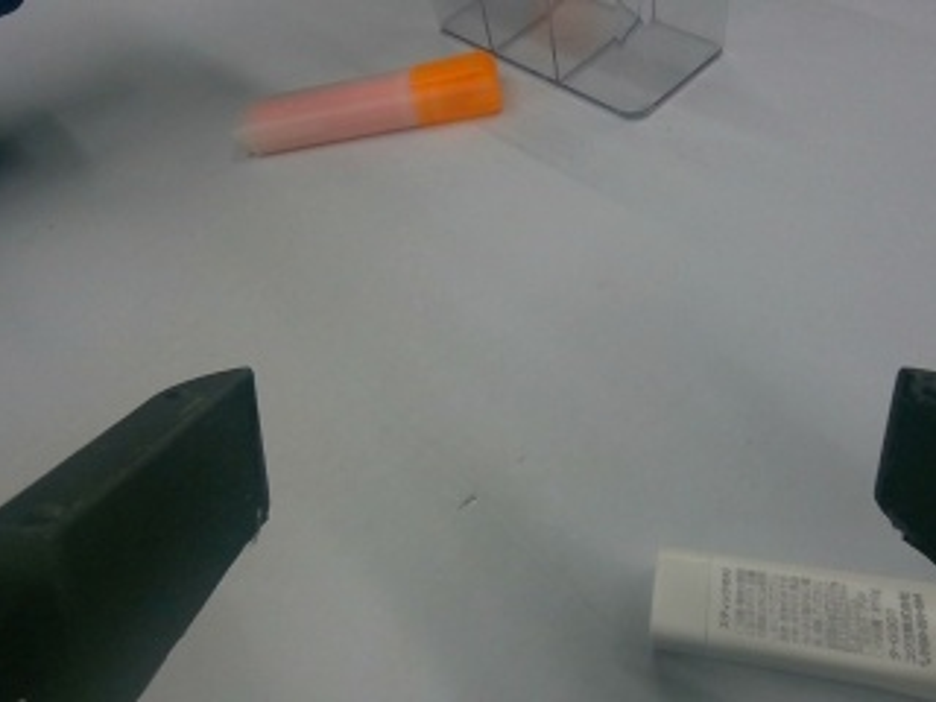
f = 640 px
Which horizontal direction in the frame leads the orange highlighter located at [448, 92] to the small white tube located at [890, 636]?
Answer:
right
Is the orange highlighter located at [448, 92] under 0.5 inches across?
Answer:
no
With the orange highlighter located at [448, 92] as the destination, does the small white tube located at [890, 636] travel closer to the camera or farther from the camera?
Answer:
farther
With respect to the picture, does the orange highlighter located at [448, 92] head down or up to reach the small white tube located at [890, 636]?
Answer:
down
